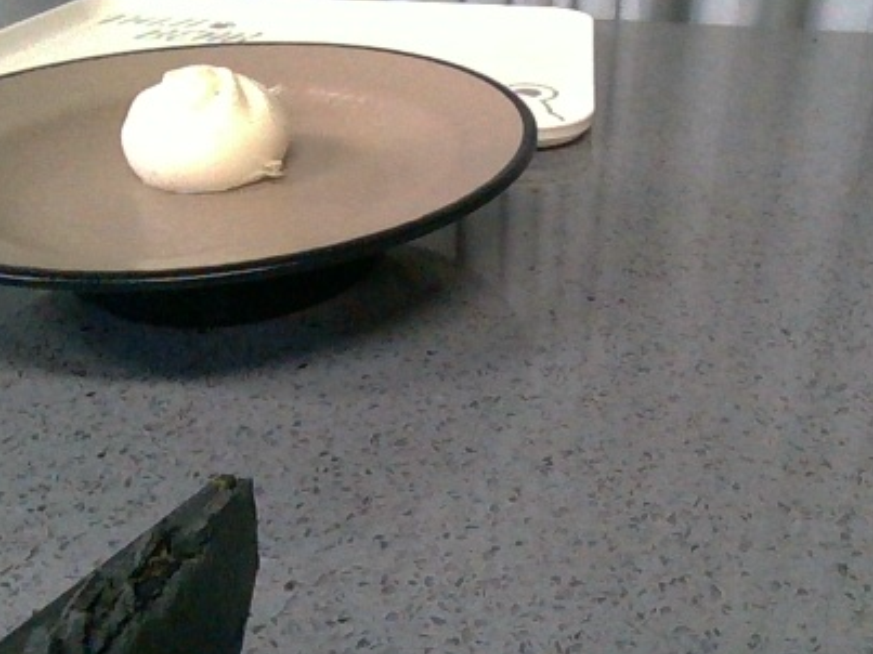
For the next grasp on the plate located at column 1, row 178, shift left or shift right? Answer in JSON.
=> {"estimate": "left"}
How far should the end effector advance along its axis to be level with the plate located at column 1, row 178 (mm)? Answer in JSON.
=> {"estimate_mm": 195}
